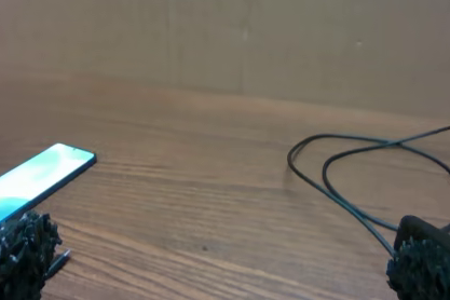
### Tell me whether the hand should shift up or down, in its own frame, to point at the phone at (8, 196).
down

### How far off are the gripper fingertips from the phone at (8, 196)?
approximately 38.1 cm

